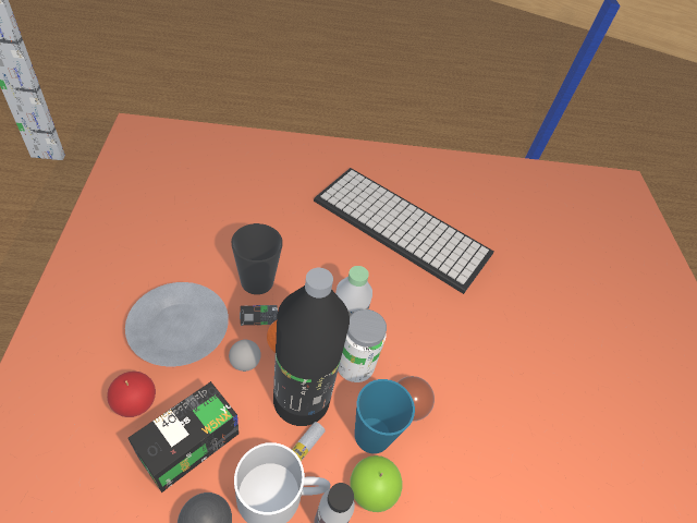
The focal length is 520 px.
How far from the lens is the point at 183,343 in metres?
0.84

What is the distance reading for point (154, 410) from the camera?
0.77 m

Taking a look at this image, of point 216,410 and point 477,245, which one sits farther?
point 477,245

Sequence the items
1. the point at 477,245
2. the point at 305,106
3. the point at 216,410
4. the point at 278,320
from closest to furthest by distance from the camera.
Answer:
the point at 278,320, the point at 216,410, the point at 477,245, the point at 305,106

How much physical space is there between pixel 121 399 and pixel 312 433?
269 millimetres

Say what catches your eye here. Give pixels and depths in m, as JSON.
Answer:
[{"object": "ball", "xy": [244, 355], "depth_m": 0.791}, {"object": "cup", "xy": [257, 248], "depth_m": 0.916}, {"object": "battery", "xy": [258, 314], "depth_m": 0.858}, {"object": "bottle", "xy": [308, 349], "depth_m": 0.602}]

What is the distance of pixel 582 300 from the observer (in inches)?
39.79

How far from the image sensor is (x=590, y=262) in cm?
107.9

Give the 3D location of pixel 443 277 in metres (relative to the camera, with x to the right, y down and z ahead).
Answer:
(0.180, 0.030, 0.984)

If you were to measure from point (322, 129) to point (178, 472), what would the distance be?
198.3 cm

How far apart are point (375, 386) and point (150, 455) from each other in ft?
1.00

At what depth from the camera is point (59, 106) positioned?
7.573ft

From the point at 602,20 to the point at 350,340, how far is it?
5.642 ft

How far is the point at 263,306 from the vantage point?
2.847ft

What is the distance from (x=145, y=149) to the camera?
111.3cm

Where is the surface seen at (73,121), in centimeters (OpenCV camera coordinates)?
(-119.1, -60.6, 225.8)

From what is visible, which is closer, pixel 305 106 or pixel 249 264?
pixel 249 264

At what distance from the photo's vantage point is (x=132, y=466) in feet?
2.35
